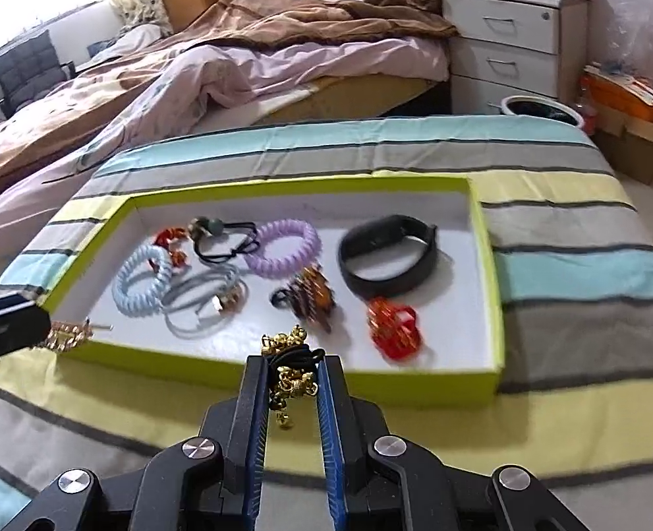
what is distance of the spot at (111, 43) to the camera about 226.0 centimeters
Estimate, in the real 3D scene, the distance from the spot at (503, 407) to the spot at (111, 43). about 308.9 centimeters
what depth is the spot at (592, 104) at about 106.4 centimeters
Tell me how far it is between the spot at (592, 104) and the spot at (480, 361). about 132.7 centimeters
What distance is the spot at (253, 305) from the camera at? about 24.6 centimeters
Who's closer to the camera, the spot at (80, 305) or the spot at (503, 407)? the spot at (503, 407)
